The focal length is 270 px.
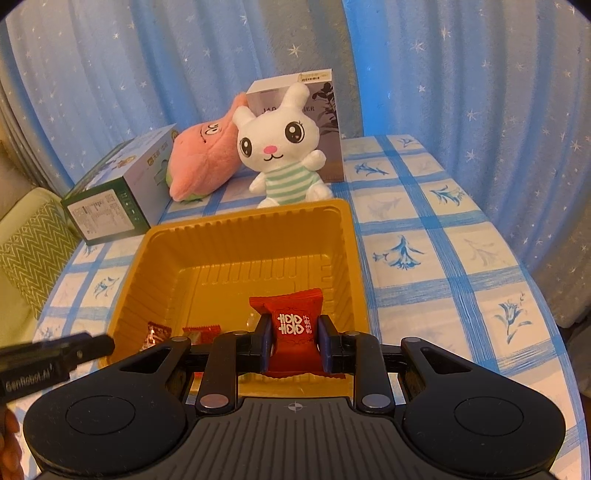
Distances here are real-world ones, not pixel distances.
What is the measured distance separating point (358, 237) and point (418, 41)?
466mm

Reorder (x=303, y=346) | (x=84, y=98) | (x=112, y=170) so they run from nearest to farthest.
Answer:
(x=303, y=346) < (x=112, y=170) < (x=84, y=98)

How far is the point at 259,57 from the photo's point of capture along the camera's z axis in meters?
0.54

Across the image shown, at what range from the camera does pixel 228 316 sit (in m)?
0.31

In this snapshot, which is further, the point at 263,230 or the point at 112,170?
the point at 112,170

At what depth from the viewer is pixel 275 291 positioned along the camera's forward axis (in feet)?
1.07

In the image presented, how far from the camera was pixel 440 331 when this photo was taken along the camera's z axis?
254 mm

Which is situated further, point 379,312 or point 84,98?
point 84,98

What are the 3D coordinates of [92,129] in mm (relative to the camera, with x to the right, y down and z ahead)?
(-774, -483, 765)

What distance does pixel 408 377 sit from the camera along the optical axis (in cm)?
7.6

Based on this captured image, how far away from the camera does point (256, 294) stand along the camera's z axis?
1.077 ft

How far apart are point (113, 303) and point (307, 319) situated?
14.56 inches

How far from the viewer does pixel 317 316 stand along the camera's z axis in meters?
0.14

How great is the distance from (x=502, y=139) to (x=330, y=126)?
436 mm

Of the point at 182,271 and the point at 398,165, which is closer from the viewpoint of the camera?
the point at 182,271

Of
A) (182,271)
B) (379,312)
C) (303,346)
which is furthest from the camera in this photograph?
(182,271)

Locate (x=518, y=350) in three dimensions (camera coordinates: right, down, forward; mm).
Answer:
(238, 102, 210)

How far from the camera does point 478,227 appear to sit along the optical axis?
333 millimetres

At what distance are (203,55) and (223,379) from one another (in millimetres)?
736

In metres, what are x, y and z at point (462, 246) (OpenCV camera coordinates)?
(0.221, -0.012, 0.317)

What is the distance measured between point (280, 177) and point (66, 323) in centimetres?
44.3

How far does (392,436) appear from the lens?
0.04 metres
